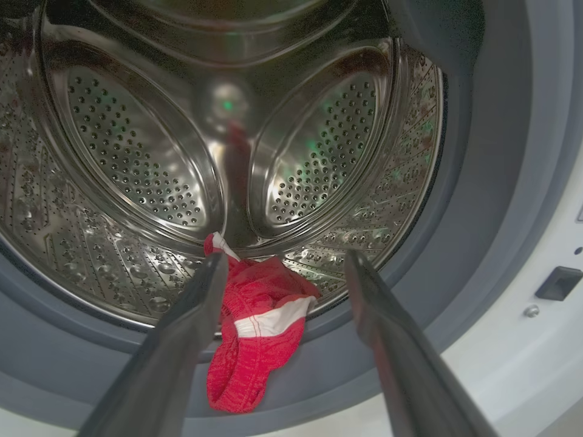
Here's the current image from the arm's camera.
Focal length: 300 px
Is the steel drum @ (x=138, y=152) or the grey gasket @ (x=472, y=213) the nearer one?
grey gasket

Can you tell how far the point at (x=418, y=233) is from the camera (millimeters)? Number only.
192

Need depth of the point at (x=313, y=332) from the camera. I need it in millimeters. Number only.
232

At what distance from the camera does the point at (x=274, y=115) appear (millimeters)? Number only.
448

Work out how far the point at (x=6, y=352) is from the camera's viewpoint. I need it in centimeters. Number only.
15.6

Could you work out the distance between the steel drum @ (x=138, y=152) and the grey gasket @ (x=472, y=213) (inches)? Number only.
18.1

